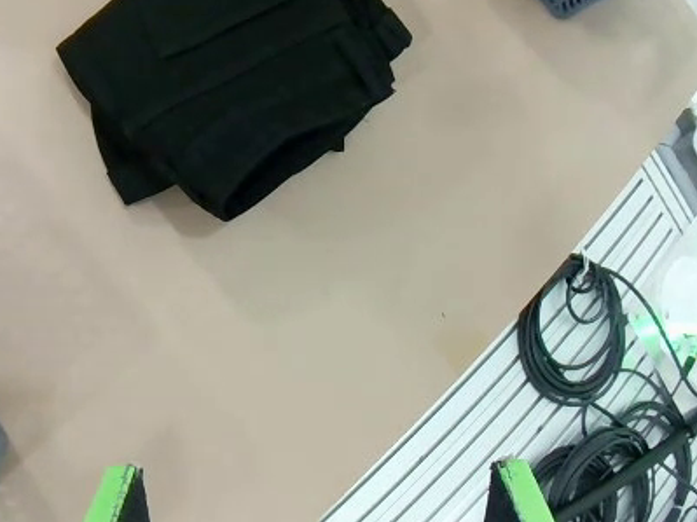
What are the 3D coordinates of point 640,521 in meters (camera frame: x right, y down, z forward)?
(0.405, 0.352, 0.751)

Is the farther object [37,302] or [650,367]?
[650,367]

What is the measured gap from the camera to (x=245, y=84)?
0.404m

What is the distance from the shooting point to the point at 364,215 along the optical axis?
521 millimetres

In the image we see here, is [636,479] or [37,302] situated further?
[636,479]

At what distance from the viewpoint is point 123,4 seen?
1.380ft

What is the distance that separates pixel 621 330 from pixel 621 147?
0.856ft

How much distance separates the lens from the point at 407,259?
1.742 ft

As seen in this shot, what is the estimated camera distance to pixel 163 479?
0.440 m

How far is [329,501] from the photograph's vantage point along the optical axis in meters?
0.483

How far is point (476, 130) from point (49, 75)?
376 millimetres

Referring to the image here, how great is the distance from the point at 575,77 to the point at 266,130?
1.295ft

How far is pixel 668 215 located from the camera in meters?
0.848

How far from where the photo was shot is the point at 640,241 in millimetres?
816

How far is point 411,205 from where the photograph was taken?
1.764 feet

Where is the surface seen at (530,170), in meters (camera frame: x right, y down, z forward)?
(0.176, -0.087, 0.589)

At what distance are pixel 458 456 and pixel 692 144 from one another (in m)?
1.679

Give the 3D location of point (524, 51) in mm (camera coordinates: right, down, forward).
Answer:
(183, -214, 606)

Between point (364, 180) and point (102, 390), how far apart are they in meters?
0.269

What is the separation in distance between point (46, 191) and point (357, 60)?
24.8cm

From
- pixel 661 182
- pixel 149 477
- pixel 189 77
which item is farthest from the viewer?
pixel 661 182

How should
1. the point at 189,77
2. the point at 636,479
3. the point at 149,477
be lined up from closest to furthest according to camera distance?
the point at 189,77 < the point at 149,477 < the point at 636,479

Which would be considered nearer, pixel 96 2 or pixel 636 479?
pixel 96 2
